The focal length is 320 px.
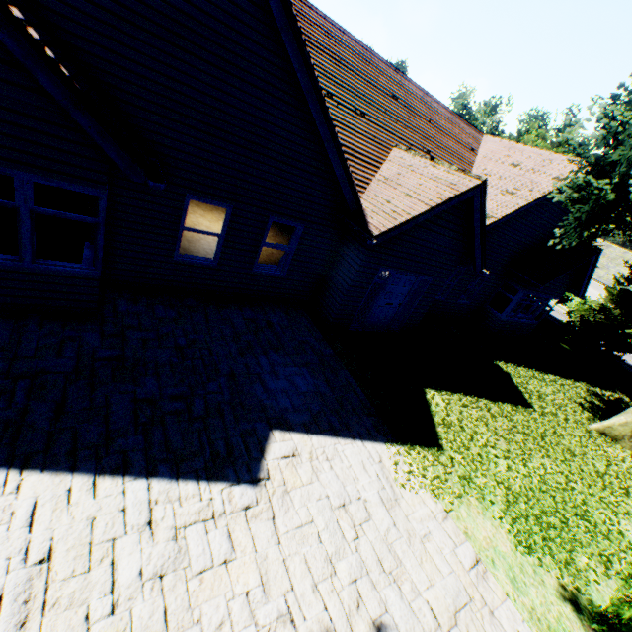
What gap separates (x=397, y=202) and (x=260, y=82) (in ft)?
13.7

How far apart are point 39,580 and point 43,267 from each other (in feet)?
15.1

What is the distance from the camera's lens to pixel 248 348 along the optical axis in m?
7.46

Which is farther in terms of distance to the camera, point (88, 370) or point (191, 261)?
point (191, 261)

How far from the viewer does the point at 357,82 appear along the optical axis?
407 inches

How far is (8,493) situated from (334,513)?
4.16 m

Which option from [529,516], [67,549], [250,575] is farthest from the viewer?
[529,516]

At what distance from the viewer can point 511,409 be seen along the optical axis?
9938 mm

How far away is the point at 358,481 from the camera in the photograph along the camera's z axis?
5598 millimetres

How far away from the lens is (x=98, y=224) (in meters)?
5.50

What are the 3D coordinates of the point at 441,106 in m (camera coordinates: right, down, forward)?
(5.51, -9.18, 13.83)

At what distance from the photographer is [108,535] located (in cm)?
366

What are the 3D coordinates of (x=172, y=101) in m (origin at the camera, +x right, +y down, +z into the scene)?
(-2.64, -3.95, 5.80)

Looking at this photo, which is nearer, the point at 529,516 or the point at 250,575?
the point at 250,575

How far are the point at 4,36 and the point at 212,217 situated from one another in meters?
10.5

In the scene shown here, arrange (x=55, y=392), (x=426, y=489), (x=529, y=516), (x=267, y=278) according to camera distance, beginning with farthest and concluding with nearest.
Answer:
(x=267, y=278)
(x=529, y=516)
(x=426, y=489)
(x=55, y=392)

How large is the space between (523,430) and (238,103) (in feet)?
36.4

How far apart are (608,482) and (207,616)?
10.7 m

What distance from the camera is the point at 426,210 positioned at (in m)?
7.81

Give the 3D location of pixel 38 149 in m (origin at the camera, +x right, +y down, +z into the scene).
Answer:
(-4.02, -2.41, 4.57)

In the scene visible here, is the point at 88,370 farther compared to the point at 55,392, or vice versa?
the point at 88,370

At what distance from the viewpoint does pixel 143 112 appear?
572 cm

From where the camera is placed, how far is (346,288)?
30.1 feet
